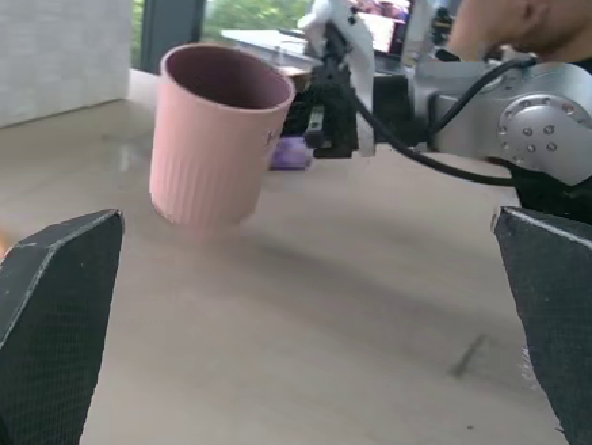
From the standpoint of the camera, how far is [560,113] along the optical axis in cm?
33.0

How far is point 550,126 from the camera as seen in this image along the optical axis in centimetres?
33.6

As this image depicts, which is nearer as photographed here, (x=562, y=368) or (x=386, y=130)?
(x=562, y=368)

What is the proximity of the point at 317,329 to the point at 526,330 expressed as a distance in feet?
0.740

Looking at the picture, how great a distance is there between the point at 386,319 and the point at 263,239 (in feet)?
0.350

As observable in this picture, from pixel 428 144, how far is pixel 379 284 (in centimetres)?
10.8

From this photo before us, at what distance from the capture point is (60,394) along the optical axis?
0.233 ft

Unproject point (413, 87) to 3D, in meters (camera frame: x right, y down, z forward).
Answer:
(0.084, -0.096, 0.381)

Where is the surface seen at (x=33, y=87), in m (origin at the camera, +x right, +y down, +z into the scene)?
(-0.255, -0.131, 0.498)

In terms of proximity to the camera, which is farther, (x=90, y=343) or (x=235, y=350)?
(x=235, y=350)

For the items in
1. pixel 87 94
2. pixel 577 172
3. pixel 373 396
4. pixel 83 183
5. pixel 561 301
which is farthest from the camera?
pixel 87 94

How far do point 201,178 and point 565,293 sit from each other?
27.2cm

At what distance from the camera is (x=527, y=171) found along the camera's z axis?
389 mm

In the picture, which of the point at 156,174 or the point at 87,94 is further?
the point at 87,94

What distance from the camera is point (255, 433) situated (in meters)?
0.236

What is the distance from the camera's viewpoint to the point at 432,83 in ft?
1.232

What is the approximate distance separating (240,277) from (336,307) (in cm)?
6.3

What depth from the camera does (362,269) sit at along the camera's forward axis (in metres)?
0.380

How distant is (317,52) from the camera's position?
360 millimetres

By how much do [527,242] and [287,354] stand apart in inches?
8.26

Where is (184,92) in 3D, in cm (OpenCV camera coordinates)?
(-6.4, -7.5, 30.5)

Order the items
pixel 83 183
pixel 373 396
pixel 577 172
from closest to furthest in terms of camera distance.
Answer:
pixel 373 396 < pixel 577 172 < pixel 83 183

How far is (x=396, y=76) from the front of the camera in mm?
386
